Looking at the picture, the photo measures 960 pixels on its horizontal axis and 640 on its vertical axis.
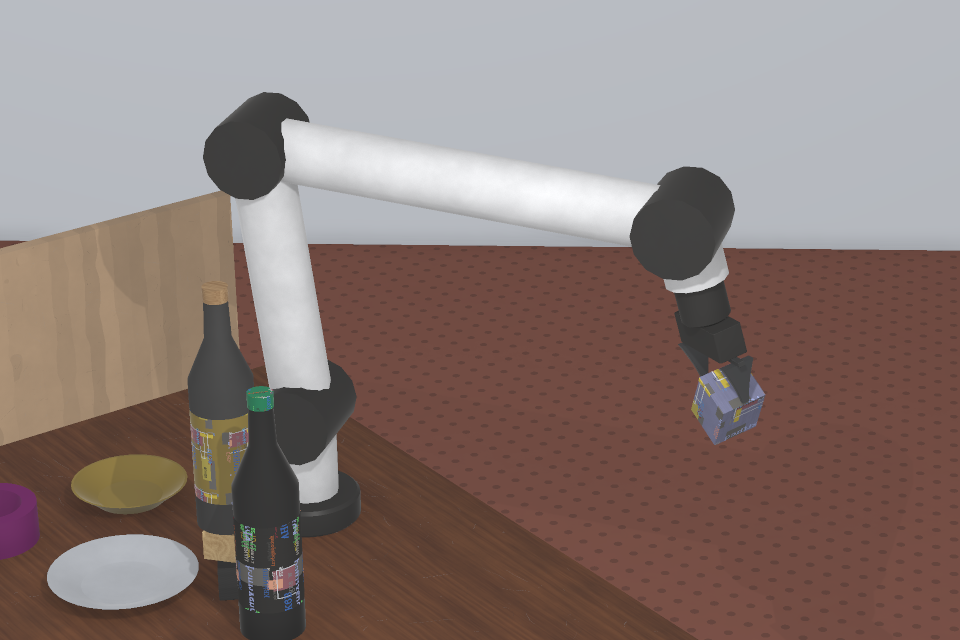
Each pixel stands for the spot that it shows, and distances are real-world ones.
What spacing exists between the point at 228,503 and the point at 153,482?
0.33 meters

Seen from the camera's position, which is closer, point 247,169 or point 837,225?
point 247,169

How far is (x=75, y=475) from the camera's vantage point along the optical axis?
3363mm

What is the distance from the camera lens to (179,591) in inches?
122.04

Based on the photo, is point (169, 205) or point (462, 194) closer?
point (462, 194)

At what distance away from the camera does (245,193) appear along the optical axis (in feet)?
10.14

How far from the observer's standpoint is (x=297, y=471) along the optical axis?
3.25m

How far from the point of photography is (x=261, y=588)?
3.00m

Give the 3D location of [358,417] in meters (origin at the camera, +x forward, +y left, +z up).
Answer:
(5.027, 0.230, -0.185)

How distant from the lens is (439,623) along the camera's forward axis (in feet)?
10.04

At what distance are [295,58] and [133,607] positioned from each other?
2723mm

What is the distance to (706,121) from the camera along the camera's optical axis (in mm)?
5638

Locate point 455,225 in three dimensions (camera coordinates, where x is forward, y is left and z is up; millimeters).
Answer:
(5775, 53, 206)

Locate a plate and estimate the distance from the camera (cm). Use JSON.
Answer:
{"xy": [129, 483], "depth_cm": 338.4}

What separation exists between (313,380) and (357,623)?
0.32 m

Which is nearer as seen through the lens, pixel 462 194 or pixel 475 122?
pixel 462 194

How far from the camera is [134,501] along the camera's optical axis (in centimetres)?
333.9

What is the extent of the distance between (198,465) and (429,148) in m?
0.46
